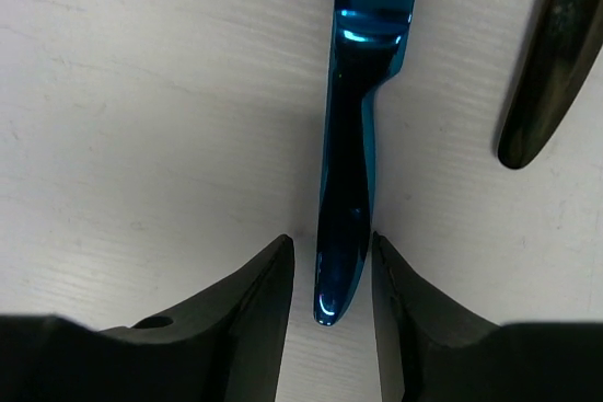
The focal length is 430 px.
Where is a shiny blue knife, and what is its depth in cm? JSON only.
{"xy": [348, 147], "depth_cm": 12.2}
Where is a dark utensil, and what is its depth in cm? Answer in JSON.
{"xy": [570, 37], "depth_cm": 10.2}
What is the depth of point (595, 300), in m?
0.151
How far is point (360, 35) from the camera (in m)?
0.105
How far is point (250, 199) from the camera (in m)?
0.143
